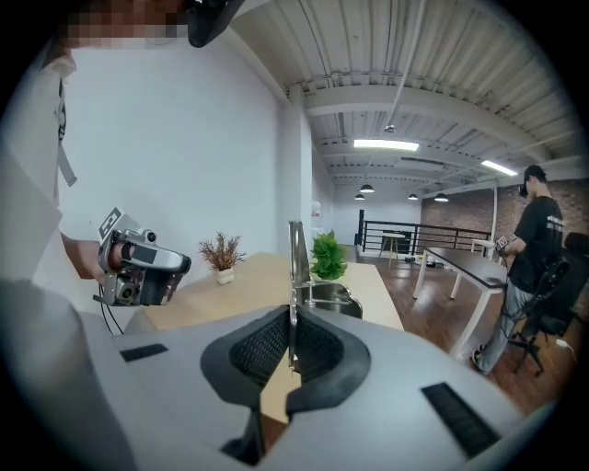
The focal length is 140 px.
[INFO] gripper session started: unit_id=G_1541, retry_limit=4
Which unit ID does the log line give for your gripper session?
G_1541
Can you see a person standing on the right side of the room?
Yes, a person in a dark T-shirt and cap is standing on the right.
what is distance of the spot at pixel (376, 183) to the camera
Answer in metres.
4.65 metres.
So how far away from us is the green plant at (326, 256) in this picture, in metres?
0.56 metres.
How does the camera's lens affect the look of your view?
The wide fisheye lens bends the scene and leaves the corners black.
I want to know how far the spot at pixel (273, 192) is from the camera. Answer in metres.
1.50 metres.
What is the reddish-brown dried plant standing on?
It is standing on the light wooden table.
